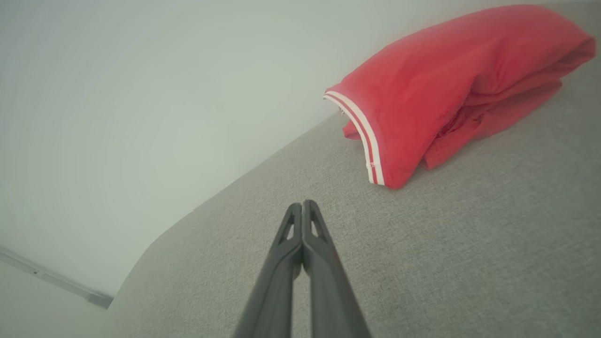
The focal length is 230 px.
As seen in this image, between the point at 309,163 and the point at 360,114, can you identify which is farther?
the point at 309,163

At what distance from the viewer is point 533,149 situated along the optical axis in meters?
0.181

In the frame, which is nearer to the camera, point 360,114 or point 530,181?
point 530,181

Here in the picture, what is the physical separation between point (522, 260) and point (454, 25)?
0.221m

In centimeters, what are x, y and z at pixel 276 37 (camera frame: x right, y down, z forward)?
(-5.3, -35.5, 54.9)

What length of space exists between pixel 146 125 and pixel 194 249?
462 millimetres

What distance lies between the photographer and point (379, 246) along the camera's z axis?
20.8 cm

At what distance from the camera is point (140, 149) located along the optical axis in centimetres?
71.9

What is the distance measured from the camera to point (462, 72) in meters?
0.190

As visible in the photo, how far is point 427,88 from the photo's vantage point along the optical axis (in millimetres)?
207

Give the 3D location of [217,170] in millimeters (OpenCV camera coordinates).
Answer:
(-274, -55, 779)

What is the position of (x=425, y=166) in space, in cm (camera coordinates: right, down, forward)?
(12.4, -2.0, 22.7)

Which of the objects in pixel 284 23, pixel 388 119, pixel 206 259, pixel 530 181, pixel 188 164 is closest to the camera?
pixel 530 181

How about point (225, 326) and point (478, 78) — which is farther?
point (225, 326)

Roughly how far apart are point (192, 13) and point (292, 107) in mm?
306

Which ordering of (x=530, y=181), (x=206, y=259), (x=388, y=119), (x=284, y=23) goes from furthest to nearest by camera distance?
(x=284, y=23) → (x=206, y=259) → (x=388, y=119) → (x=530, y=181)

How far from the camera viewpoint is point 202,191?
83.1cm

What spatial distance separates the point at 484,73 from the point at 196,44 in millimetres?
596

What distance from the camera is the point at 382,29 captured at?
1.726ft

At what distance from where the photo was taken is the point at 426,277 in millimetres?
173

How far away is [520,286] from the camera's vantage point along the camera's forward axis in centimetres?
13.8

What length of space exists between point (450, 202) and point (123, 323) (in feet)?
1.846

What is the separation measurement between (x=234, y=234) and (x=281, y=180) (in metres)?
0.116
